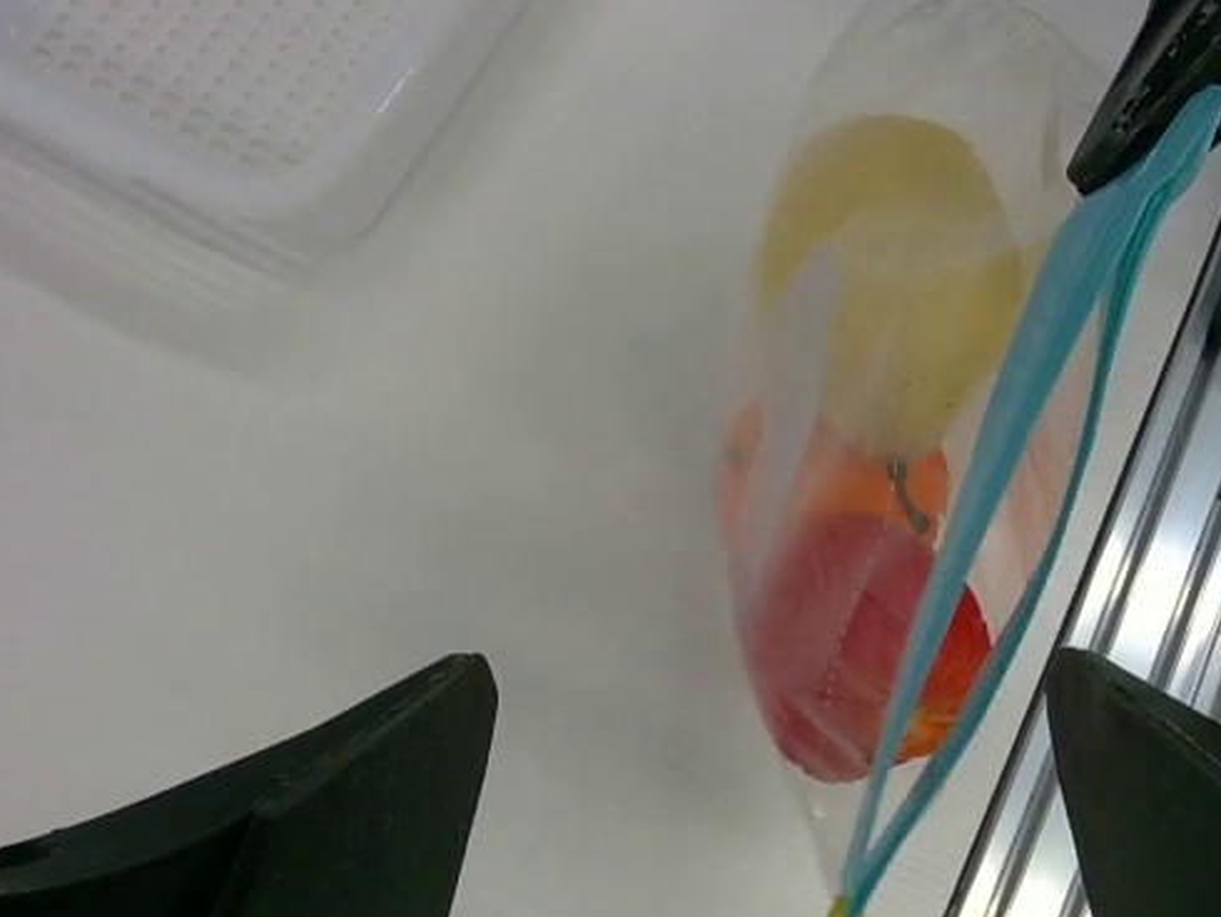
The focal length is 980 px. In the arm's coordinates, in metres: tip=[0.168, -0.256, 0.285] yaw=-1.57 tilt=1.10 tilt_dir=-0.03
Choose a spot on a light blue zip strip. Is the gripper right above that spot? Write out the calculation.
Light blue zip strip: at (1100, 250)
Where the gripper would land: (741, 741)
Offset right in the image ≈ 0.046 m
Offset up in the image ≈ 0.058 m
Image right, in the arm's axes = (cos(yaw), sin(yaw)) = (cos(-1.57), sin(-1.57)) = (0.001, -1.000)
Image up, in the arm's axes = (-sin(yaw), cos(yaw)) = (1.000, 0.001)
Move = offset right × image right + offset up × image up = 0.046 × (0.001, -1.000) + 0.058 × (1.000, 0.001) = (0.058, -0.046) m
Target = tip + move = (0.168, -0.256) + (0.058, -0.046) = (0.226, -0.302) m
Length of the move = √(0.058² + (-0.046)²) = 0.074 m
Lined up (within 0.02 m)? 0.074 ≥ 0.02, so no
